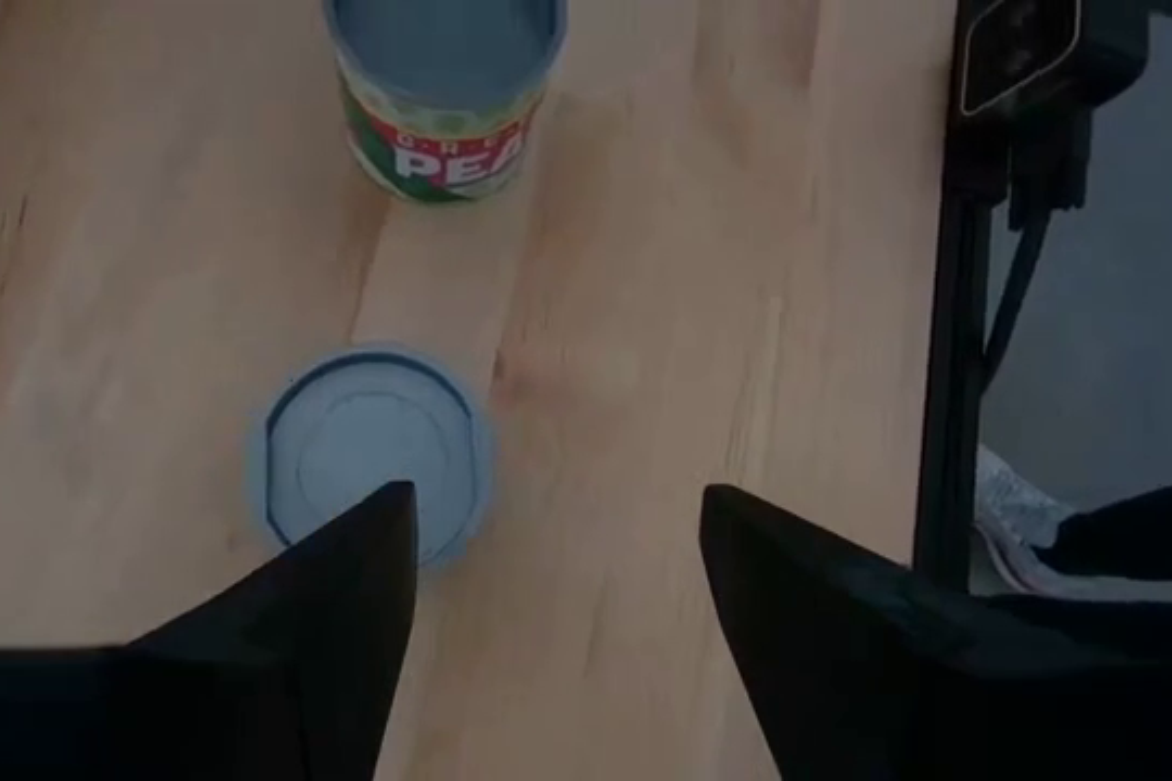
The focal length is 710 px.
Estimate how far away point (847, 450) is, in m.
0.236
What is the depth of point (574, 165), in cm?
24.3
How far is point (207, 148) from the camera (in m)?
0.227
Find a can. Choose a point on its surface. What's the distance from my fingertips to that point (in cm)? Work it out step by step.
Where the fingertips would meet: pixel (570, 521), depth ≈ 11.0 cm
Can: pixel (446, 61), depth ≈ 18.8 cm
Ahead = object depth - fingertip depth = 18.8 - 11.0 = 7.8 cm
Right of the fingertips ≈ -2.6 cm
Down from the fingertips ≈ -10.9 cm
Distance = √(ahead² + right² + down²) = √(7.8² + (-2.6)² + (-10.9)²) = 13.7 cm
